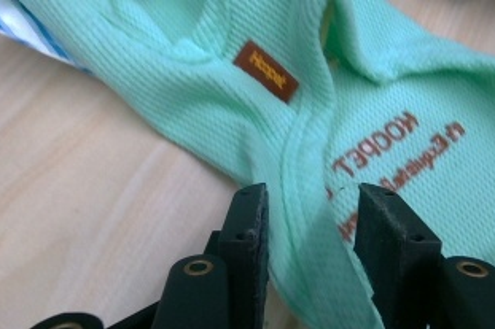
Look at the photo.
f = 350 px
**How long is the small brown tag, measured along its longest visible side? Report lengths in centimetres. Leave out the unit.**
2.8

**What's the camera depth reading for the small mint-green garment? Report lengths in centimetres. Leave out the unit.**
15.5

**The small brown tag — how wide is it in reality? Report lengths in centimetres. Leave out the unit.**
1.1

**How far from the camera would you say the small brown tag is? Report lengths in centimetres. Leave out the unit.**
14.5

